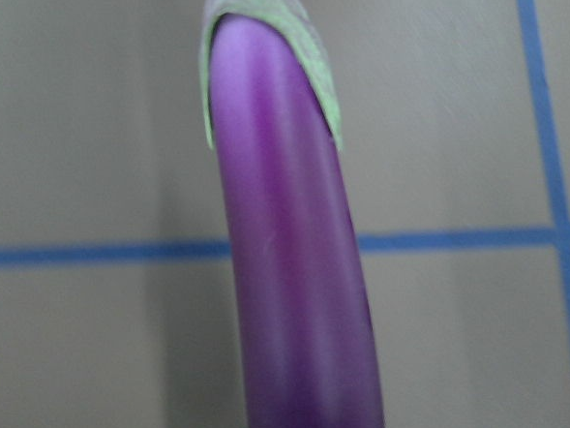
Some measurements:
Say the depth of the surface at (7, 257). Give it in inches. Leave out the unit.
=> 9.6
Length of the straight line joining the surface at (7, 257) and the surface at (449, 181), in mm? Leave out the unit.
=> 244
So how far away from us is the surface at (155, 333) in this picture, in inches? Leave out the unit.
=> 9.3
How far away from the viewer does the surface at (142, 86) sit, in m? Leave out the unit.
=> 0.250
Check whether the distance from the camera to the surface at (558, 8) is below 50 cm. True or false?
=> True
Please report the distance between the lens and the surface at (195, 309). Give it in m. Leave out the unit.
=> 0.238
